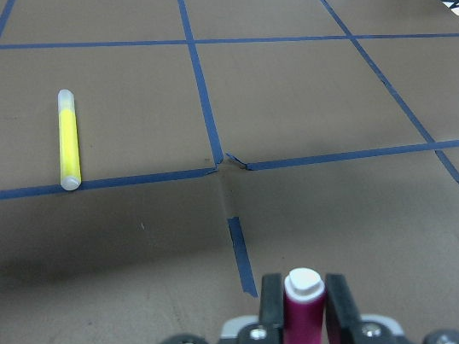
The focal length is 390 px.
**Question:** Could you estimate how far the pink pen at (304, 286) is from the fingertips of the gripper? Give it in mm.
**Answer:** 27 mm

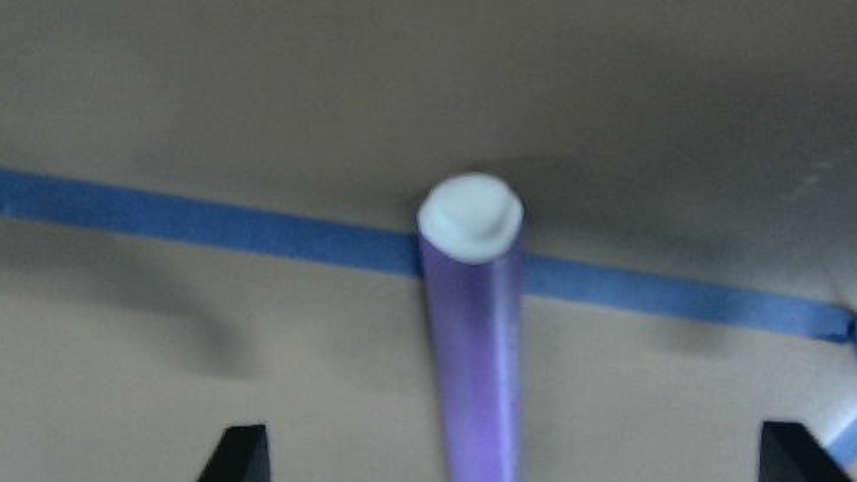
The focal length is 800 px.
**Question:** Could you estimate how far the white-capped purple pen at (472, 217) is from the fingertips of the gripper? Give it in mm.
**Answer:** 58 mm

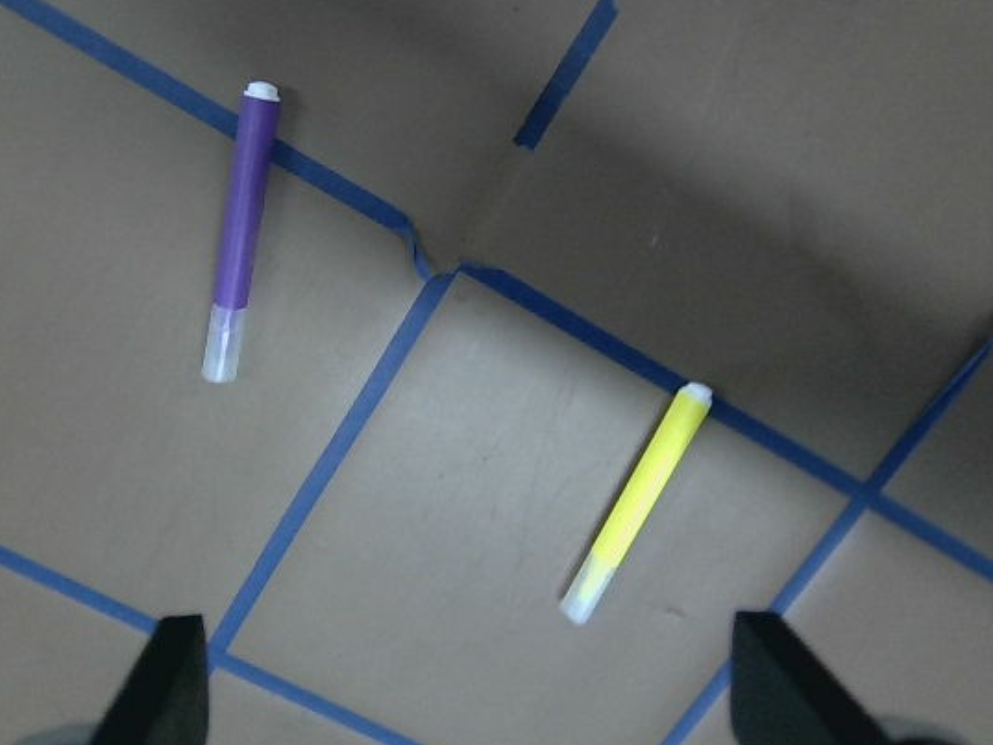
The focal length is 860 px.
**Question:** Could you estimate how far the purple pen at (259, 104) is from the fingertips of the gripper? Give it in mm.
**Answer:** 246 mm

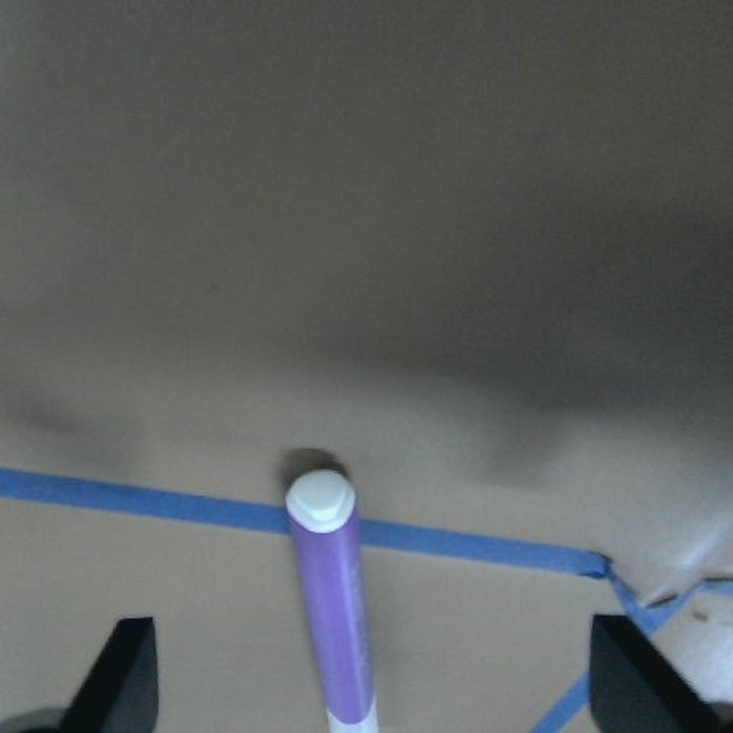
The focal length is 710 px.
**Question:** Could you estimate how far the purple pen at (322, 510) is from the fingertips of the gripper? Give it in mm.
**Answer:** 29 mm

